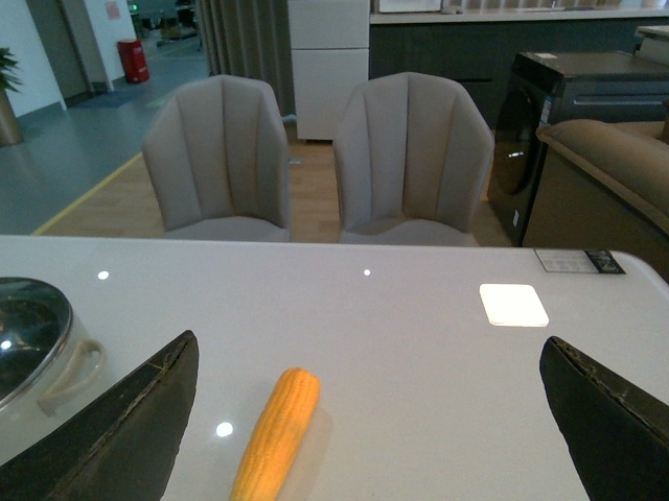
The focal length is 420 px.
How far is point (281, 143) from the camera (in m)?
1.202
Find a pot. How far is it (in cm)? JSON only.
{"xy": [54, 370], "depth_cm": 37.6}
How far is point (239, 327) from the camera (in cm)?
62.4
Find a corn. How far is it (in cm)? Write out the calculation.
Position in the image: (282, 425)
Opposite edges: (254, 429), (298, 447)
Size in the image = √((298 − 254)² + (447 − 429)²) = 48 px
True size ≈ 4.7 cm
Depth = focal length × true size ÷ size in the image = 420 × 4.7 ÷ 48 = 41.1 cm
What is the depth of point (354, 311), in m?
0.653
